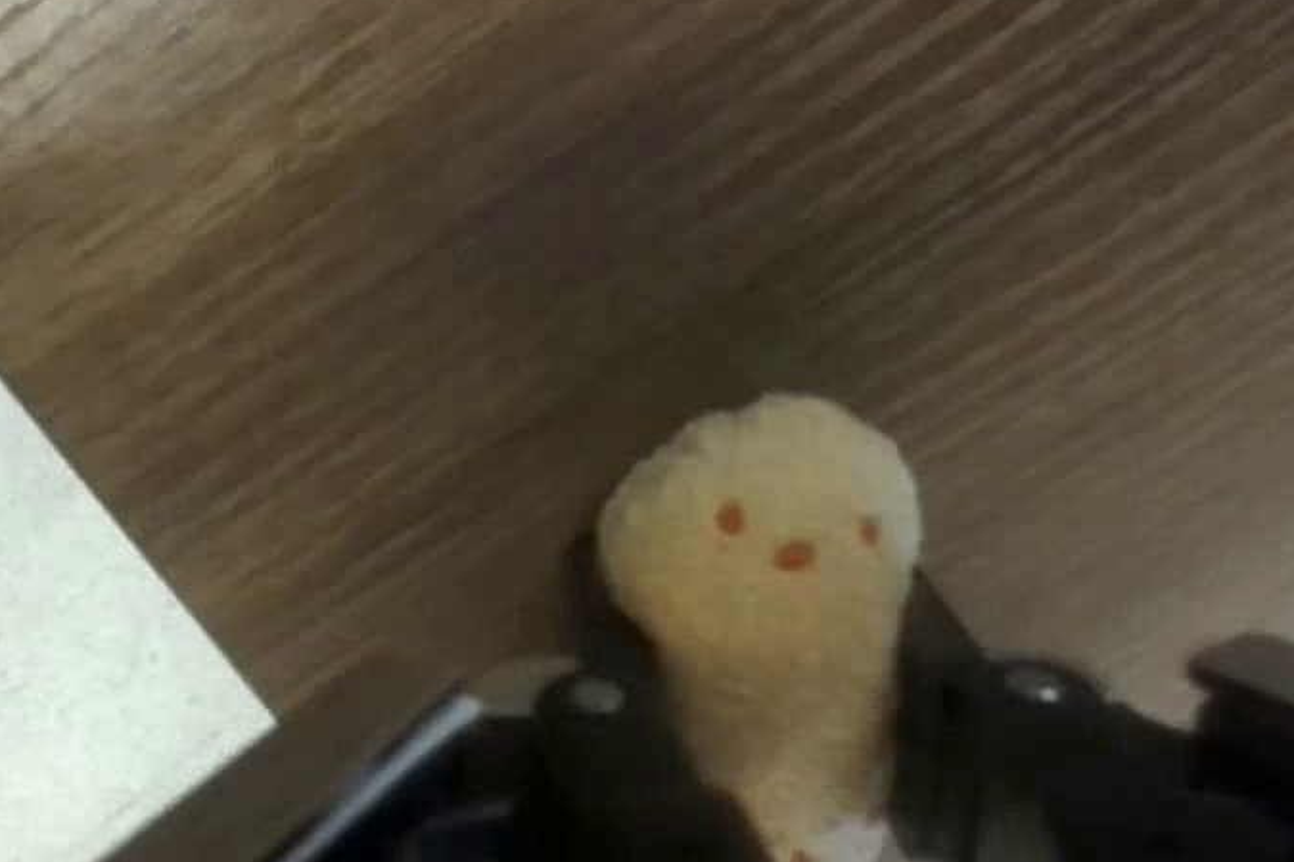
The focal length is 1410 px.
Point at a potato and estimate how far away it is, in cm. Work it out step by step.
Location: (769, 612)
Endpoints: (697, 419), (892, 782)
Apparent size = sqrt((892 - 697)^2 + (782 - 419)^2) = 412 px
Physical size ≈ 4.6 cm
Distance from the camera = focal length * physical size / apparent size = 1410 * 4.6 / 412 = 15.7 cm
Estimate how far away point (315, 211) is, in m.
0.162
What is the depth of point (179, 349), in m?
0.167
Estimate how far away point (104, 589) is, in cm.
91.6
